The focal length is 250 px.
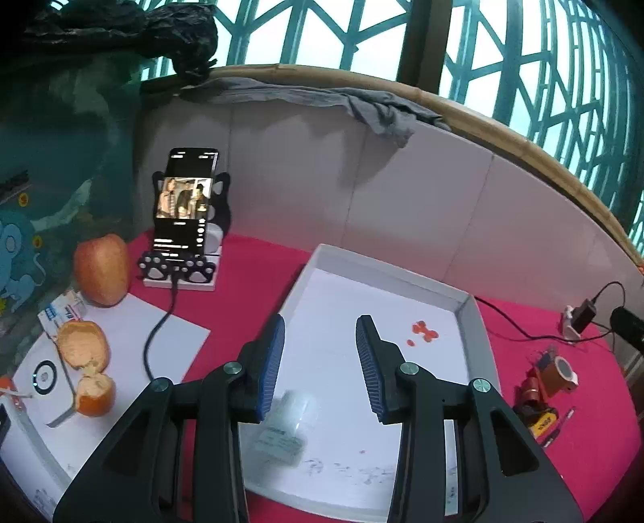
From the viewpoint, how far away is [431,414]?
0.06 metres

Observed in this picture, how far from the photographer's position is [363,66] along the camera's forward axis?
16.23 inches

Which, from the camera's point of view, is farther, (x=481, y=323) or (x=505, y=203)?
(x=505, y=203)

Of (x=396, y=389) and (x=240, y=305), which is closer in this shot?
(x=396, y=389)

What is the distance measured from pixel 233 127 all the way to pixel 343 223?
0.735ft

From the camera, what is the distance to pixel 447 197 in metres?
0.33

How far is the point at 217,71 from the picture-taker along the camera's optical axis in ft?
0.91

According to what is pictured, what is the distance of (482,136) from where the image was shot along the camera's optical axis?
29.3 cm

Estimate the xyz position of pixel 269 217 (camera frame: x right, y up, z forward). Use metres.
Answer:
(-0.077, 0.073, 0.382)

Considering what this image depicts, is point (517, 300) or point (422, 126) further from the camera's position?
point (517, 300)

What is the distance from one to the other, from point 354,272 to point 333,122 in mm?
214

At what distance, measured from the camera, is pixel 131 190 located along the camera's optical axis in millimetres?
321

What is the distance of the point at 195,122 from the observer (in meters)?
0.31

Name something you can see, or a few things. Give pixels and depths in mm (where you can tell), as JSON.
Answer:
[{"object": "white pill bottle", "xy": [288, 422], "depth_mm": 182}, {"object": "stand", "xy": [210, 267], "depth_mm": 277}, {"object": "white tray", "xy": [382, 265], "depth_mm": 344}, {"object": "apple", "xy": [102, 269]}]

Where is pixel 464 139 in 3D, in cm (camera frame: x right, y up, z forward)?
(20.8, 17.7, 27.7)

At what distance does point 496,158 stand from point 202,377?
46.9cm

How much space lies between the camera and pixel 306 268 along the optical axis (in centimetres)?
30.4

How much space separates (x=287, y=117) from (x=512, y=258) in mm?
448
